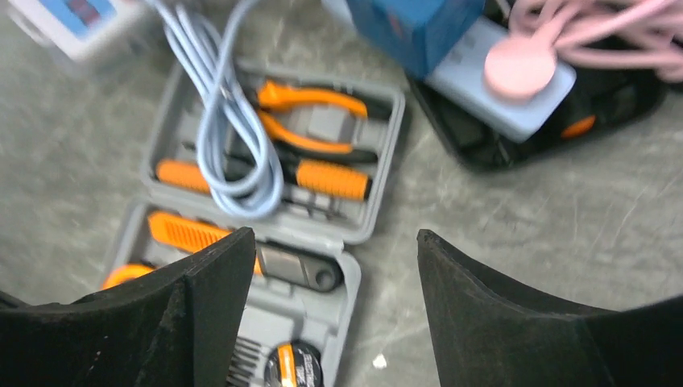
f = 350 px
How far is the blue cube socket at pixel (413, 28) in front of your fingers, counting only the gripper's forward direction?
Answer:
Roughly 0.091m.
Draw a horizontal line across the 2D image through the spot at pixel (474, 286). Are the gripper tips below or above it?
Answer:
The gripper tips appear above the spot at pixel (474, 286) in the 2D image.
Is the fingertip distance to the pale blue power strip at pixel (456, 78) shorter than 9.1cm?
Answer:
nope
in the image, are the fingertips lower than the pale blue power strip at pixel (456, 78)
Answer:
Yep.
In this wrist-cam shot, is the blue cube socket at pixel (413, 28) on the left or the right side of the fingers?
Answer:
Confirmed: right.
